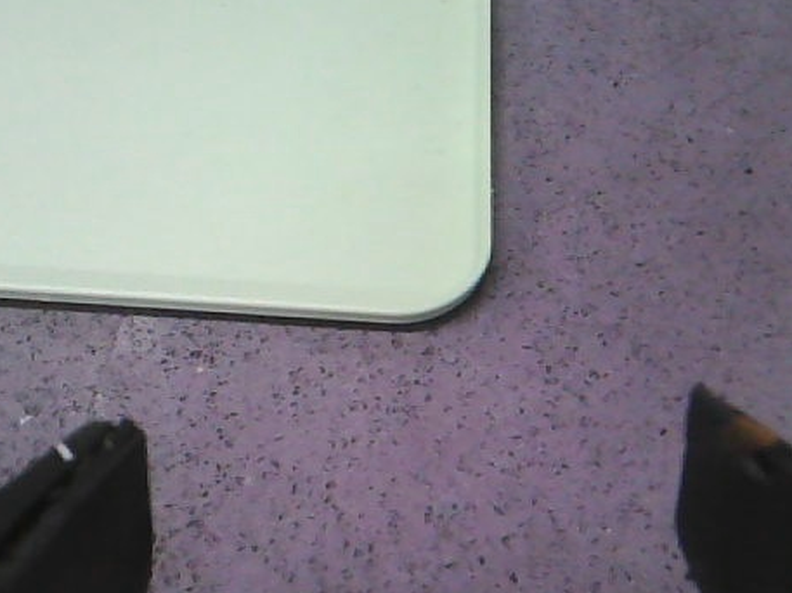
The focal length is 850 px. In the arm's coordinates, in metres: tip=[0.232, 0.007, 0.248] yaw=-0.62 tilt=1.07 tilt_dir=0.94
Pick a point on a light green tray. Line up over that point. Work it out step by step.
Light green tray: at (141, 97)
Spot straight below the gripper: below the picture
Gap right in the picture: about -0.113 m
Gap up in the picture: about 0.240 m
Picture right, in the arm's axes = (cos(yaw), sin(yaw)) = (cos(-0.62), sin(-0.62)) = (0.814, -0.581)
Picture up, in the arm's axes = (-sin(yaw), cos(yaw)) = (0.581, 0.814)
Move = gap right * picture right + gap up * picture up = -0.113 * (0.814, -0.581) + 0.240 * (0.581, 0.814) = (0.047, 0.261) m
Target = tip + move = (0.232, 0.007) + (0.047, 0.261) = (0.279, 0.268) m
Distance to move = sqrt(0.047^2 + 0.261^2) = 0.265 m
Lined up before moving (within 0.02 m)? 0.265 >= 0.02, so no
